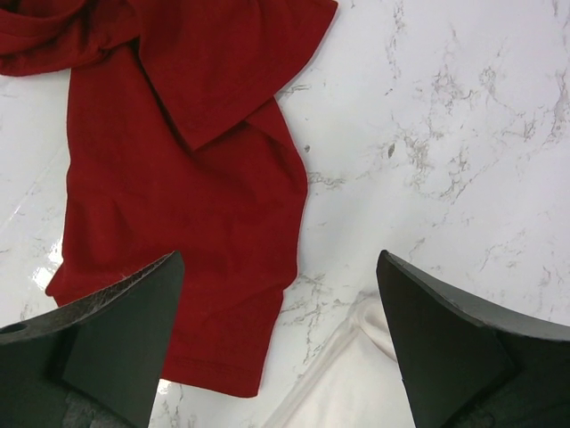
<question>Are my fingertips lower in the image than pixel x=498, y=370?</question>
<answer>no</answer>
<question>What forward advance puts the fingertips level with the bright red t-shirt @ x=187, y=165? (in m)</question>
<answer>approx. 0.133 m</answer>
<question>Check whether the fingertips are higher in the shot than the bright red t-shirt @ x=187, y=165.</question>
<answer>no</answer>
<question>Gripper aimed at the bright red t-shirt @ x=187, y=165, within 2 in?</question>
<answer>no</answer>
